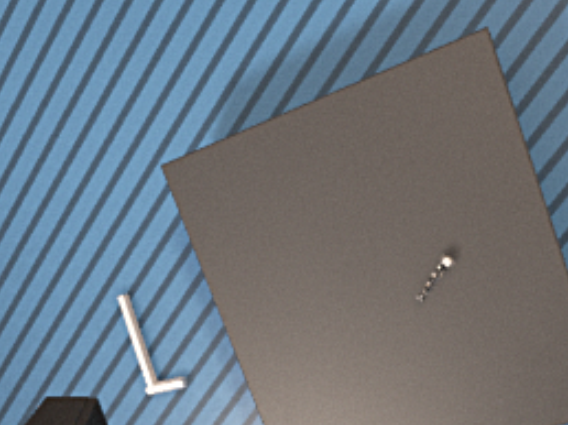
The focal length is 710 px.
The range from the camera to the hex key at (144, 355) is 32.1 centimeters.
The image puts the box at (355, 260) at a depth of 25.0 centimeters.
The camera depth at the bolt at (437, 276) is 23.8 centimeters.
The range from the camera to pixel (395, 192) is 24.4 centimeters.
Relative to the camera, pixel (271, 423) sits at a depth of 26.6 centimeters.
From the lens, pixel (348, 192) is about 24.9 centimeters away.
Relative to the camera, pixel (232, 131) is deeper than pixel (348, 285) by 5.1 centimeters.
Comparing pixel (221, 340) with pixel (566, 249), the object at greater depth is pixel (221, 340).
